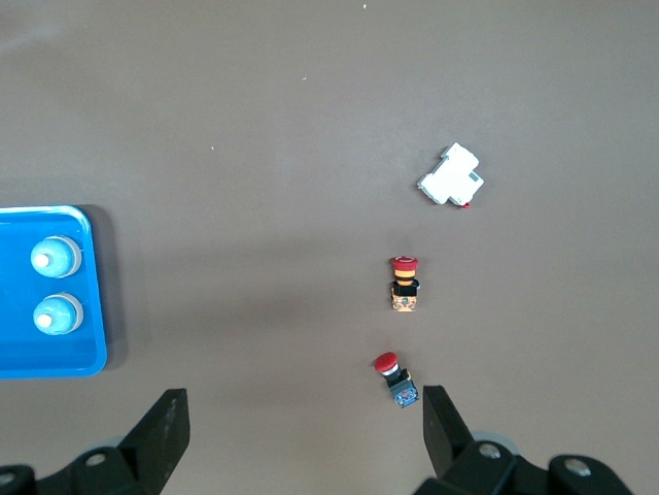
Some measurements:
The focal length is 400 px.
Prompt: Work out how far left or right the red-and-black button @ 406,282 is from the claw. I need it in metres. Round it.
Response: Roughly 0.12 m right for the red-and-black button @ 406,282.

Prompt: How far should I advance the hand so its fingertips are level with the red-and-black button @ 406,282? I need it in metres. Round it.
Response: The red-and-black button @ 406,282 is 0.41 m ahead.

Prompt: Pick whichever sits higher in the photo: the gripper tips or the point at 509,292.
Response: The point at 509,292 is higher in the photo.

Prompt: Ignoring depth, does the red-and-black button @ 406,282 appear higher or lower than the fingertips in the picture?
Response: In the picture, the red-and-black button @ 406,282 appears higher than the fingertips.

